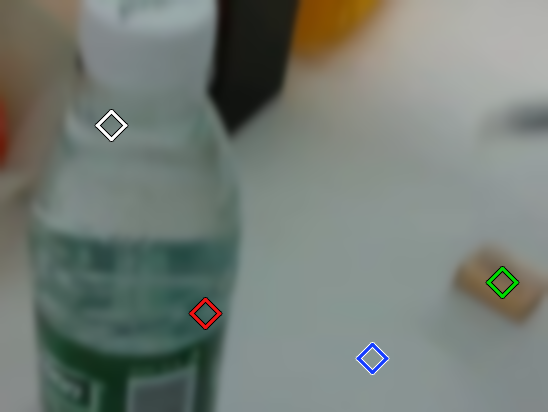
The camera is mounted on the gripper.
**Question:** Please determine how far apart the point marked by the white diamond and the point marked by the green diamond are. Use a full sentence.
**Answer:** The point marked by the green diamond lies at a distance from the point marked by the white diamond of about 22.7 centimetres.

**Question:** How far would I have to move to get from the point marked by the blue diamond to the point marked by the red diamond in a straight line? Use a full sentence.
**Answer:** The distance from the point marked by the blue diamond to the point marked by the red diamond is 12.5 centimetres.

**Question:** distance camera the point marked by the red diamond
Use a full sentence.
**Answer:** Relative to the camera, the point marked by the red diamond sits at a depth of 26.7 centimetres.

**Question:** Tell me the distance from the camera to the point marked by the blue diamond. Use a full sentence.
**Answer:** The point marked by the blue diamond lies at roughly 37.5 centimetres from the camera.

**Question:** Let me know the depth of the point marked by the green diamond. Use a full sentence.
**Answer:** From the lens, the point marked by the green diamond is about 40.4 centimetres away.

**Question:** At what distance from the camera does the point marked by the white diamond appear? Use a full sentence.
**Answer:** From the lens, the point marked by the white diamond is about 22.4 centimetres away.

